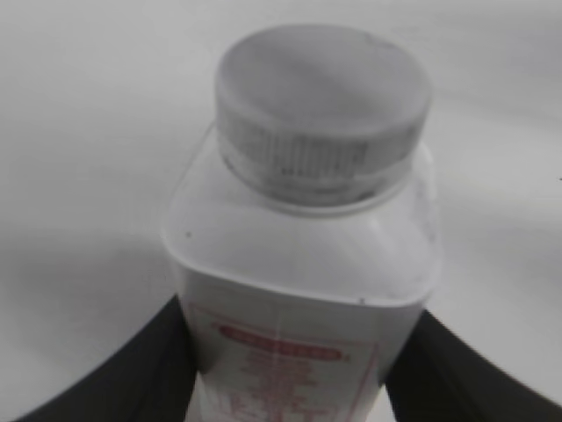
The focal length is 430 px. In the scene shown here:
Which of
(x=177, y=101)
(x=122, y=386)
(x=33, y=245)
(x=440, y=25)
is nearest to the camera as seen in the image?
(x=122, y=386)

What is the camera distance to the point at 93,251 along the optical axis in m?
0.17

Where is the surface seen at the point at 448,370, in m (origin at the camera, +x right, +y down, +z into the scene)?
(0.030, 0.032, 0.080)

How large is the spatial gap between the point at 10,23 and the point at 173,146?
140 mm

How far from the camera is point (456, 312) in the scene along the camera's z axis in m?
0.18

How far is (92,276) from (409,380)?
0.13 metres

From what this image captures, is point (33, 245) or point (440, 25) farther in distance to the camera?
point (440, 25)

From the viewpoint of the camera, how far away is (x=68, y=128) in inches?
8.43

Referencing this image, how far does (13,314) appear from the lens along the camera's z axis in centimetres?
15.2

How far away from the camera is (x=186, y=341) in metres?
0.09

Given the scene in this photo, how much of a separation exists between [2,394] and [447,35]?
33.8cm

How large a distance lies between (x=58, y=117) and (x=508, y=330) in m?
0.23

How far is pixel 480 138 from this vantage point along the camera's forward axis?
256 millimetres

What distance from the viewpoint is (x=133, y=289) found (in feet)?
0.54

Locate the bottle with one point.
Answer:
[299,289]

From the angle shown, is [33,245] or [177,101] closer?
[33,245]

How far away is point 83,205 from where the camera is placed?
7.34 inches

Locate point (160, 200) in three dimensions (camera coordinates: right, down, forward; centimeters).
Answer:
(-5.6, 0.1, 19.4)
